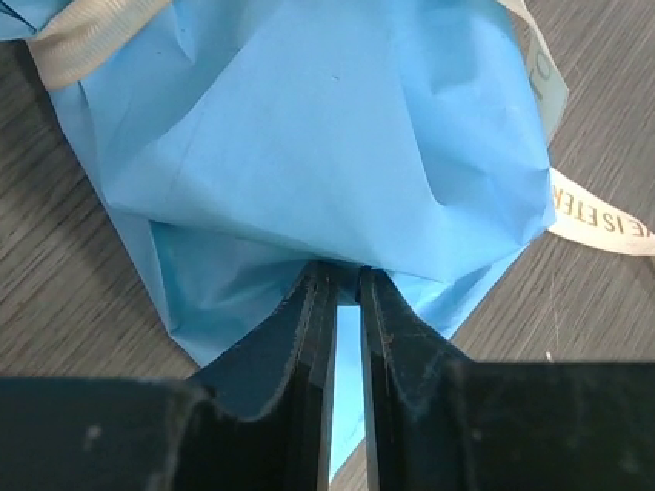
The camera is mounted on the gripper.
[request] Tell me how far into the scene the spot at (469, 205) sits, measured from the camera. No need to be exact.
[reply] 0.14 metres.
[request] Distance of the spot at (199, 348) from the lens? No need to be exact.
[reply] 0.15 metres.
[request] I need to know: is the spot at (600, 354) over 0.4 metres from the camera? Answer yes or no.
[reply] No.
